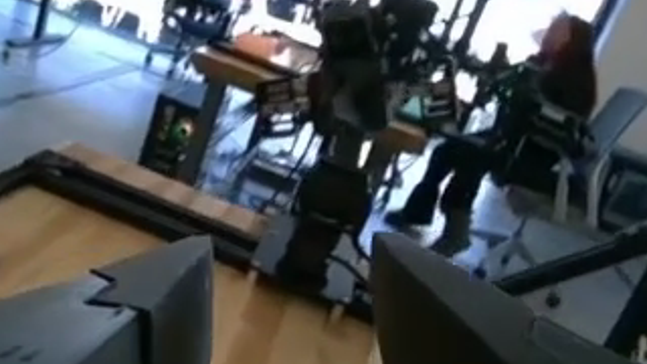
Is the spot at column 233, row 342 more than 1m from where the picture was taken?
nope
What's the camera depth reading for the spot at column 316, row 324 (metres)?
Measured from the camera, the spot at column 316, row 324 is 0.8m away.
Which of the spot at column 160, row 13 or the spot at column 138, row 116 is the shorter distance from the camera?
Out of the spot at column 160, row 13 and the spot at column 138, row 116, closest to the camera is the spot at column 138, row 116.
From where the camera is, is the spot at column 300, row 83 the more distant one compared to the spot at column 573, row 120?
nope
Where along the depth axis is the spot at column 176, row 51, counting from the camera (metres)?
The estimated depth of the spot at column 176, row 51 from the camera is 4.8m.
